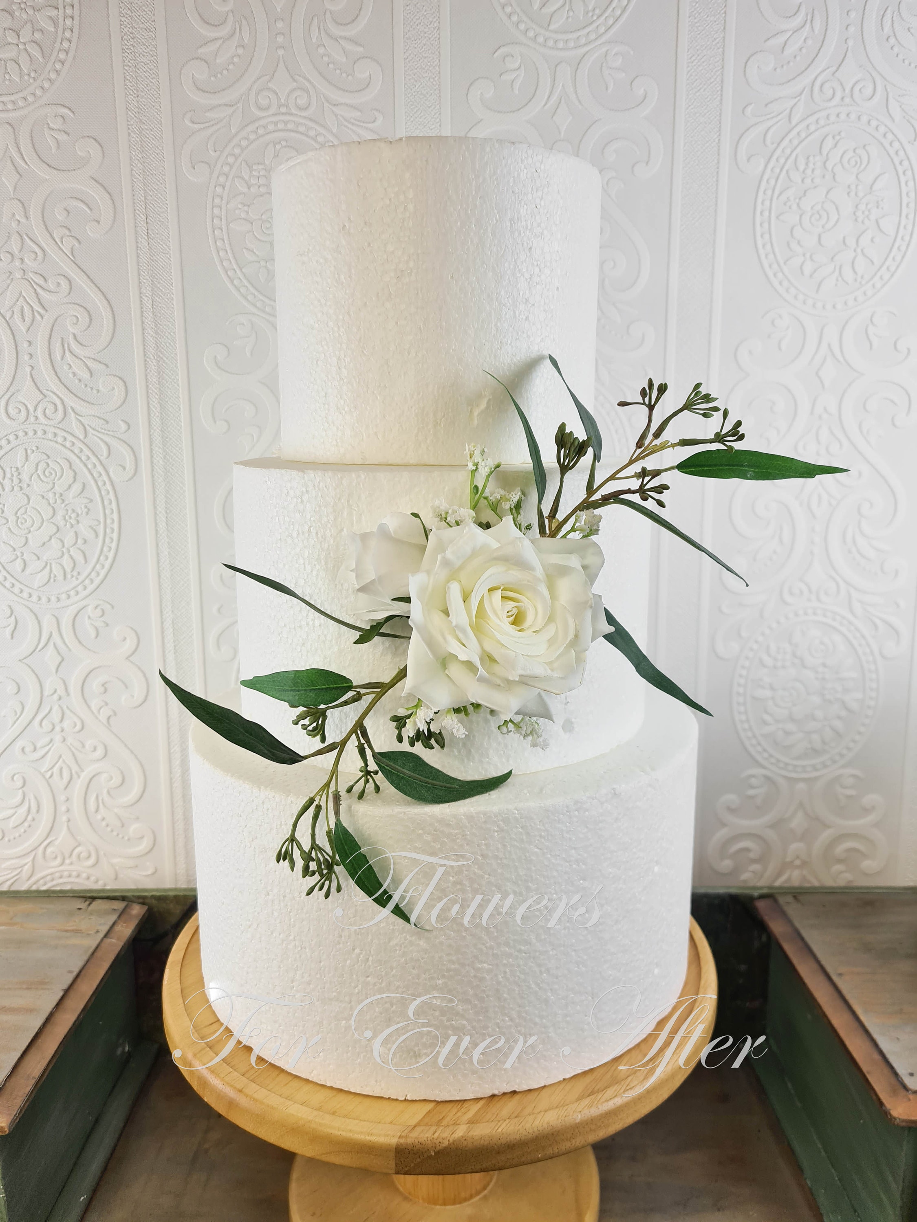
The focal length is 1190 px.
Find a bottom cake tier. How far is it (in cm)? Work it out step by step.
Location: (477, 906)
Endpoints: (202, 950), (690, 891)
Span in pixels = √((690 − 202)² + (950 − 891)²) = 492 px
Physical span ≈ 24.1 cm
Depth = focal length × physical span / span in pixels = 1190 × 24.1 / 492 = 58.3 cm
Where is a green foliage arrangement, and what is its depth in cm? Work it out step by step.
Location: (552, 522)
Endpoints: (278, 849), (723, 409)
Span in pixels = √((723 − 278)² + (849 − 409)²) = 626 px
Physical span ≈ 29.1 cm
Depth = focal length × physical span / span in pixels = 1190 × 29.1 / 626 = 55.3 cm
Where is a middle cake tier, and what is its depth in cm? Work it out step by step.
Location: (319, 561)
Endpoints: (239, 539), (642, 704)
Span in pixels = √((642 − 239)² + (704 − 539)²) = 435 px
Physical span ≈ 21.4 cm
Depth = focal length × physical span / span in pixels = 1190 × 21.4 / 435 = 58.5 cm
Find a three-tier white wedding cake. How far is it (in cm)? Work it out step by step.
Location: (610, 746)
Endpoints: (419, 144), (456, 1097)
Span in pixels = √((456 − 419)² + (1097 − 144)²) = 954 px
Physical span ≈ 46.5 cm
Depth = focal length × physical span / span in pixels = 1190 × 46.5 / 954 = 58.0 cm
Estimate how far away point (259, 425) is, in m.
0.799
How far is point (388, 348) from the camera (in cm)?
57.4
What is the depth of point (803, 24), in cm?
76.1
